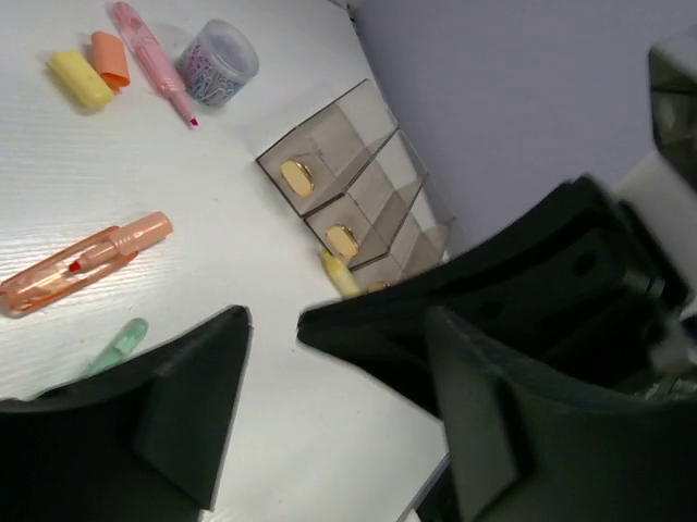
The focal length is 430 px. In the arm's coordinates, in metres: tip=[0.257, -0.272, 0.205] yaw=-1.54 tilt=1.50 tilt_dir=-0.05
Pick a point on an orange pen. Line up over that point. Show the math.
Orange pen: at (100, 255)
Where the gripper would land: (112, 410)
Offset right in the image ~ -0.039 m
Offset up in the image ~ 0.091 m
Image right, in the arm's axes = (cos(yaw), sin(yaw)) = (cos(-1.54), sin(-1.54)) = (0.031, -1.000)
Image up, in the arm's axes = (-sin(yaw), cos(yaw)) = (1.000, 0.031)
Move = offset right * image right + offset up * image up = -0.039 * (0.031, -1.000) + 0.091 * (1.000, 0.031) = (0.090, 0.042) m
Goal = tip + move = (0.257, -0.272) + (0.090, 0.042) = (0.347, -0.230) m
Length of the move = sqrt(0.090**2 + 0.042**2) = 0.099 m
Lined up to begin with (within 0.02 m)? 0.099 >= 0.02, so no
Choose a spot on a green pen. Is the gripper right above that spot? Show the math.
Green pen: at (132, 334)
Where the gripper would land: (112, 410)
Offset right in the image ~ -0.004 m
Offset up in the image ~ 0.048 m
Image right, in the arm's axes = (cos(yaw), sin(yaw)) = (cos(-1.54), sin(-1.54)) = (0.031, -1.000)
Image up, in the arm's axes = (-sin(yaw), cos(yaw)) = (1.000, 0.031)
Move = offset right * image right + offset up * image up = -0.004 * (0.031, -1.000) + 0.048 * (1.000, 0.031) = (0.048, 0.005) m
Goal = tip + move = (0.257, -0.272) + (0.048, 0.005) = (0.305, -0.267) m
Length of the move = sqrt(0.048**2 + 0.005**2) = 0.048 m
Lined up (within 0.02 m)? 0.048 >= 0.02, so no
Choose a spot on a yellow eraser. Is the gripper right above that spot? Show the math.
Yellow eraser: at (71, 67)
Where the gripper would land: (112, 410)
Offset right in the image ~ -0.101 m
Offset up in the image ~ 0.216 m
Image right, in the arm's axes = (cos(yaw), sin(yaw)) = (cos(-1.54), sin(-1.54)) = (0.031, -1.000)
Image up, in the arm's axes = (-sin(yaw), cos(yaw)) = (1.000, 0.031)
Move = offset right * image right + offset up * image up = -0.101 * (0.031, -1.000) + 0.216 * (1.000, 0.031) = (0.213, 0.108) m
Goal = tip + move = (0.257, -0.272) + (0.213, 0.108) = (0.470, -0.164) m
Length of the move = sqrt(0.213**2 + 0.108**2) = 0.239 m
Lined up (within 0.02 m)? 0.239 >= 0.02, so no
